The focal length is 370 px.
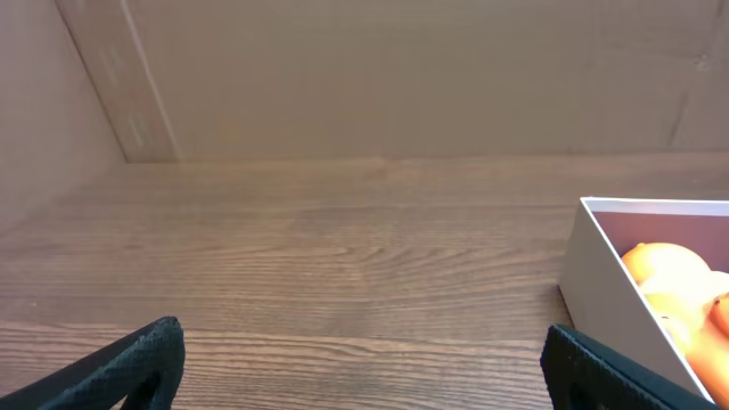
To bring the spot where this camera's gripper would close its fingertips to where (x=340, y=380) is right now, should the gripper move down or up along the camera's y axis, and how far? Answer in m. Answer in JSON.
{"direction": "down", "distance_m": 0.091}

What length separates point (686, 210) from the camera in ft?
0.89

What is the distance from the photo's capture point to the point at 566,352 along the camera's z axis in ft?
0.28

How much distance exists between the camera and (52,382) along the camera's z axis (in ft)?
0.20

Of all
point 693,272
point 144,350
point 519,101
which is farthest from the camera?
point 519,101

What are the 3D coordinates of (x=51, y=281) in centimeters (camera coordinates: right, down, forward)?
(-33.3, 8.0, 38.7)

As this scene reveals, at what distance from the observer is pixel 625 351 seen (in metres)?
0.21

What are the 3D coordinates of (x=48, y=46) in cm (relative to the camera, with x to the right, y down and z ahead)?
(-46.4, -23.4, 53.4)

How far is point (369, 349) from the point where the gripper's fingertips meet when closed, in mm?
203

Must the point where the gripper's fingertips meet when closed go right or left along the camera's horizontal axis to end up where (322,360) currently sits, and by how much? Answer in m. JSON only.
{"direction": "left", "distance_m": 0.032}

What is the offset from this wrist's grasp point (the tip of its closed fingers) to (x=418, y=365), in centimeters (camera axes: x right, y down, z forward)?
(3.9, 8.2, 17.3)

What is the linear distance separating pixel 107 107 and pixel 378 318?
0.60 metres

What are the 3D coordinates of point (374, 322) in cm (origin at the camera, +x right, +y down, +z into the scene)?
(0.7, 9.6, 30.6)

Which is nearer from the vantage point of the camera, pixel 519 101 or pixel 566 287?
pixel 566 287

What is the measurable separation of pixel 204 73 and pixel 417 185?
1.222 ft

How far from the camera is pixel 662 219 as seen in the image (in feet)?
0.91

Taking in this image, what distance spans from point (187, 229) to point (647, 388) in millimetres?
478

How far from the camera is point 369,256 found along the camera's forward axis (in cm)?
38.2

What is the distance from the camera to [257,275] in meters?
0.37

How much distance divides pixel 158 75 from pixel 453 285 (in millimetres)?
552

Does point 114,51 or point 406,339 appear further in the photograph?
point 114,51

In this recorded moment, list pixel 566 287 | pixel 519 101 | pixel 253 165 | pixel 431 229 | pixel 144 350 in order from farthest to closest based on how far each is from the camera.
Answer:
pixel 253 165 → pixel 519 101 → pixel 431 229 → pixel 566 287 → pixel 144 350

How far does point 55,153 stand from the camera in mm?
552

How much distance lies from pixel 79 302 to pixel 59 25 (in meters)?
0.45

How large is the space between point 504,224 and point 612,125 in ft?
0.98

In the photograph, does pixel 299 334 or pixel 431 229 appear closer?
pixel 299 334

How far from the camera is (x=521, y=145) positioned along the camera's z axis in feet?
1.91
